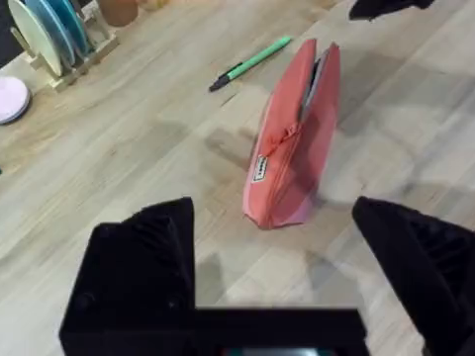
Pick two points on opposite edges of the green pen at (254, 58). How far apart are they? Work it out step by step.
Physical span ≈ 14.3 cm
Endpoints: (209, 88), (290, 36)
Span in pixels = sqrt((290 - 209)^2 + (88 - 36)^2) = 96 px
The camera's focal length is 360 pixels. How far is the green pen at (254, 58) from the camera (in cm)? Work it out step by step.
Depth = focal length * physical span / span in pixels = 360 * 14.3 / 96 = 53.6 cm
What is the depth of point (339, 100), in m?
0.49
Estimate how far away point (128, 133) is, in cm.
50.8
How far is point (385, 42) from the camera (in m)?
0.51
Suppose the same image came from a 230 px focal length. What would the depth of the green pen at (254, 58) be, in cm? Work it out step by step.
Depth = focal length * physical span / span in pixels = 230 * 14.3 / 96 = 34.3 cm
